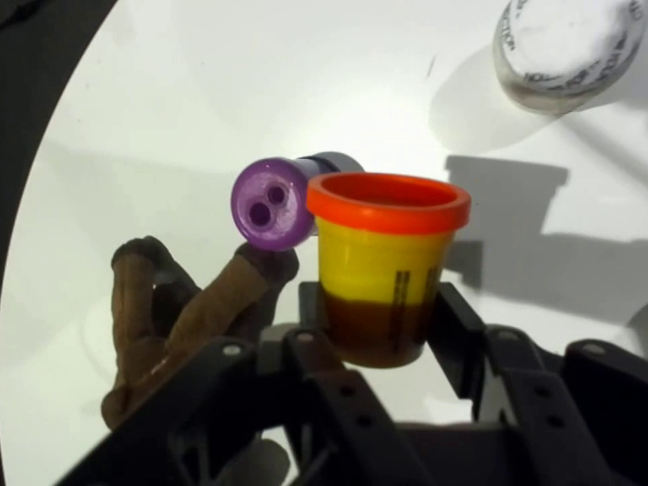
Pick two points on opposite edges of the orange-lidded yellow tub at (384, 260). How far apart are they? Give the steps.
Actual size ≈ 6.3 cm
Edges: (389, 174), (389, 367)
Size in the image = 367 - 174 = 193 px
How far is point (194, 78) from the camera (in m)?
0.31
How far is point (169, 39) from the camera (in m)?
0.31
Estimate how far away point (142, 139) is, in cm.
33.0
